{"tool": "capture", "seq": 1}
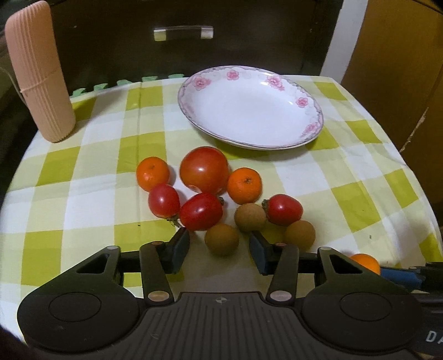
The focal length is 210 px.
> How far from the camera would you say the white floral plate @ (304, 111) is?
0.252 m
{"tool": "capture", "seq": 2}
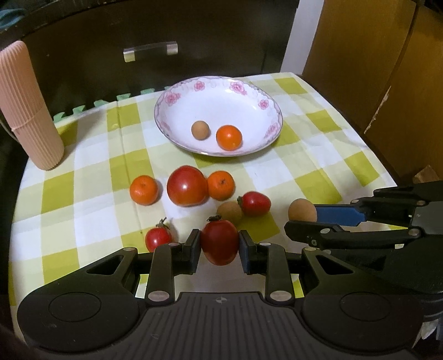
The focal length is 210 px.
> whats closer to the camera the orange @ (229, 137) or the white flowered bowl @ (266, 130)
The orange
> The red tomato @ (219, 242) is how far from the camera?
0.138 m
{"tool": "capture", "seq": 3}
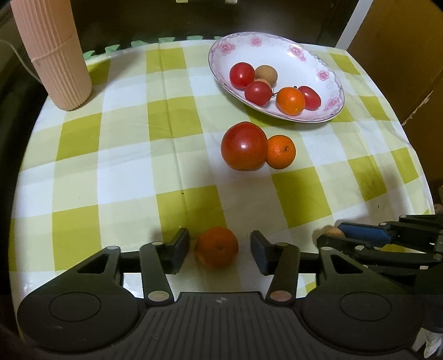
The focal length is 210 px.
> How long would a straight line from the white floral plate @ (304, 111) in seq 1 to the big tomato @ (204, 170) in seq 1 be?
0.179 m
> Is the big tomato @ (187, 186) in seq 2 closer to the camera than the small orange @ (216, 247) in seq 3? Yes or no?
No
